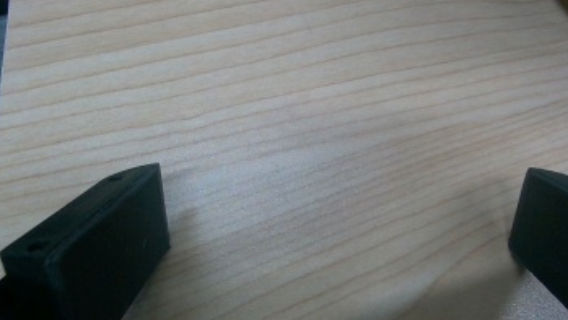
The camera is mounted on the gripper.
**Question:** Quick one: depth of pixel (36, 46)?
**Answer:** 13.8 cm.

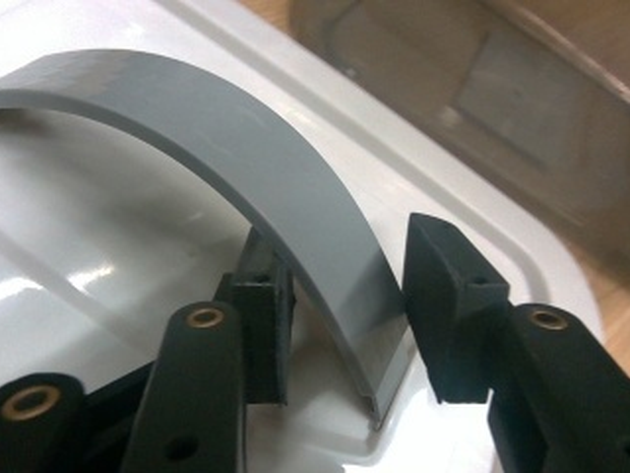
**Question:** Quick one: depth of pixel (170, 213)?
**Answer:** 12.3 cm.

